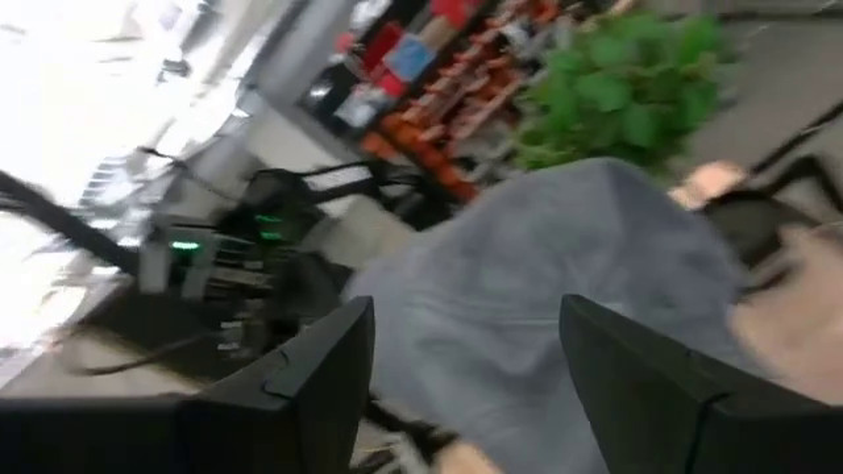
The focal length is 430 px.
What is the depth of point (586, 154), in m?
0.43
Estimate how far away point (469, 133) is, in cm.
225.3
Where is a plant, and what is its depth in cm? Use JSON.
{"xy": [625, 96], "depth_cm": 38.7}
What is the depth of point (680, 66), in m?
0.37
